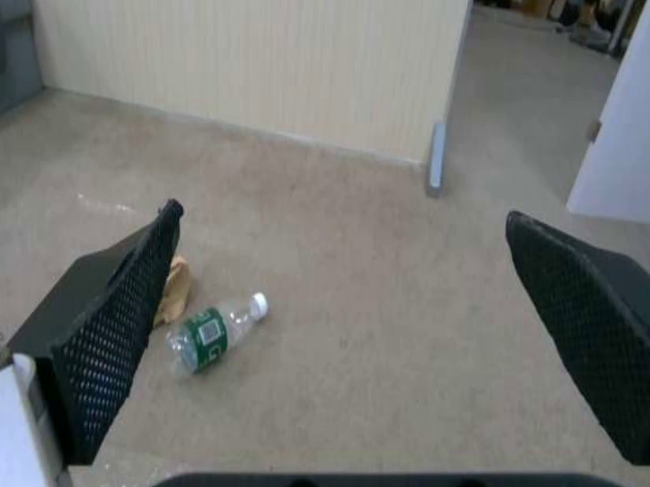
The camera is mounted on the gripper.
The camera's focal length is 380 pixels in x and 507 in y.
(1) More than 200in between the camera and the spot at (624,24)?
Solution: no
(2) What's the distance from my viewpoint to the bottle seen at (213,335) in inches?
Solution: ~22.4in
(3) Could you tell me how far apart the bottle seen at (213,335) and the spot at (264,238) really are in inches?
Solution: ~11.1in
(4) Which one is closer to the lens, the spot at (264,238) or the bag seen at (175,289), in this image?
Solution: the bag seen at (175,289)
